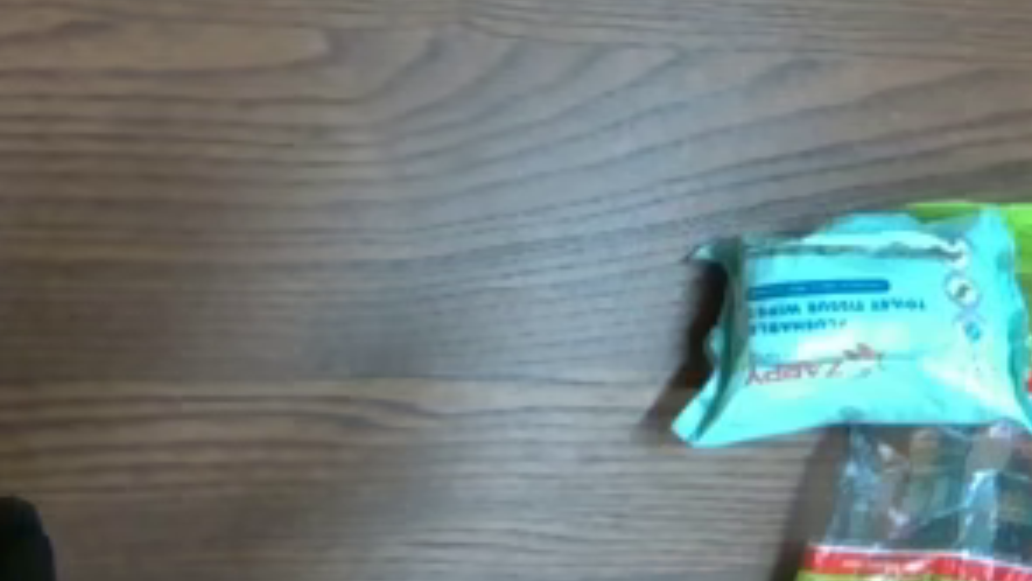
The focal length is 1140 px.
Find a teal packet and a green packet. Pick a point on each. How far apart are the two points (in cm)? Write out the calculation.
Teal packet: pixel (865, 334), depth ≈ 38.1 cm
Green packet: pixel (984, 512), depth ≈ 40.9 cm
Gap across the image ≈ 8.5 cm
Depth gap = 40.9 − 38.1 = 2.8 cm
Total distance = √(gap across the image² + depth gap²) = √(8.5² + 2.8²) = 8.9 cm
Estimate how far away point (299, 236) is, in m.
0.396
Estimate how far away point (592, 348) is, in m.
0.415
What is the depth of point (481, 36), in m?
0.422
